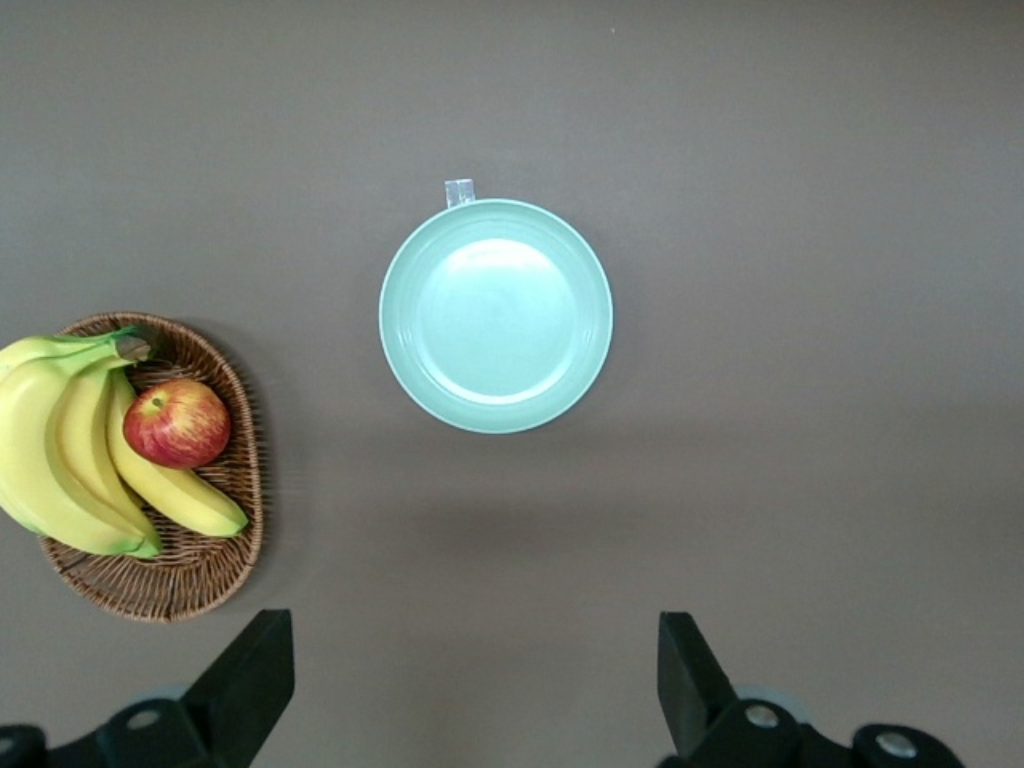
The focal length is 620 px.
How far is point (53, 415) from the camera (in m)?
0.47
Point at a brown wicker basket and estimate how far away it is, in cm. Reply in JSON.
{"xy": [197, 572], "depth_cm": 57.1}
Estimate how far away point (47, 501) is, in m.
0.46
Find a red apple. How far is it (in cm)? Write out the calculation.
Position in the image: (176, 423)
Opposite edges: (176, 380), (176, 468)
Apparent size = 468 - 380 = 88 px
Real size: about 7.3 cm
Depth = focal length * real size / apparent size = 620 * 7.3 / 88 = 51.4 cm
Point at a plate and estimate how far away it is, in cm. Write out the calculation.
Position in the image: (496, 296)
Opposite edges: (496, 199), (496, 432)
Apparent size = 432 - 199 = 233 px
Real size: about 19.8 cm
Depth = focal length * real size / apparent size = 620 * 19.8 / 233 = 52.7 cm
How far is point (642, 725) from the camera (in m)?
0.60
